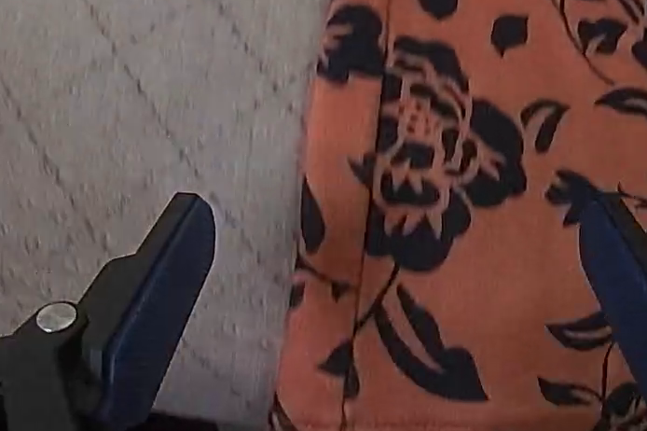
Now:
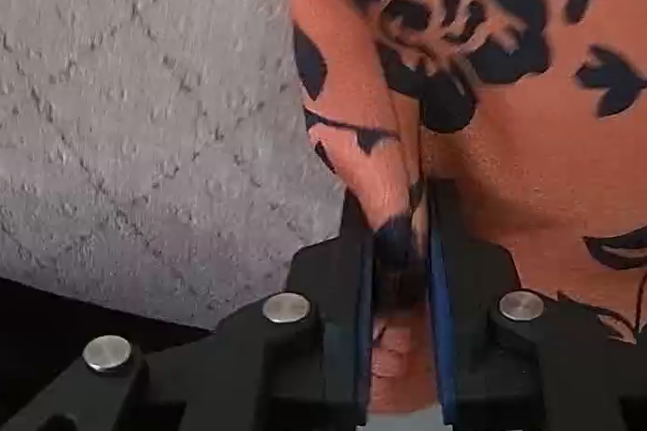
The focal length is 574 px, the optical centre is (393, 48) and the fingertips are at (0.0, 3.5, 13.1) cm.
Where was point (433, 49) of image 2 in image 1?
[438, 182]
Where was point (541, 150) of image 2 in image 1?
[522, 257]
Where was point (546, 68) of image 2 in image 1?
[524, 190]
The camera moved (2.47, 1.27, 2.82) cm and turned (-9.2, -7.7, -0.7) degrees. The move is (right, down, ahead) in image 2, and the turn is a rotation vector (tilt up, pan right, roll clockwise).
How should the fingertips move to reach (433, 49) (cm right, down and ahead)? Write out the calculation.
Match in image 1: (438, 182)
Lens distortion: small
With the camera's turn undone = (438, 182) rotated by (9.2, 7.7, 0.7) degrees = (514, 90)
Parallax in x = 514 - 433 = 81 px
Pixels from centre = 514 - 393 = 121 px
Depth = (focal length × move right - pixels from centre × move ahead) / parallax = (574 × 2.47 - 121 × 2.82) / 81 = (1417.78 - 341.22) / 81 = 1076.56 / 81 = 13.3 cm
Right of the camera = (x - centre x) × depth / focal length = (433 - 393) × 13.3 / 574 = 0.9 cm
Down from the camera = (y - centre y) × depth / focal length = (49 - 48) × 13.3 / 574 = 0.0 cm
Offset = (right, down, depth) - fingertips = (0.9, 0.0, 13.3) - (0.0, 3.5, 13.1) = (0.9, -3.5, 0.2) cm
Is that point where the fingertips would close? no
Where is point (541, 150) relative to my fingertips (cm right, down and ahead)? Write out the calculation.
Match in image 1: (522, 257)
Lens distortion: too large to triangulate
Depth ≈ 13.9 cm
Right of the camera ≈ 3.7 cm
Down from the camera ≈ 2.6 cm
Offset = (right, down, depth) - fingertips = (3.7, 2.6, 13.9) - (0.0, 3.5, 13.1) = (3.7, -0.9, 0.8) cm
Is that point where the fingertips would close? maybe
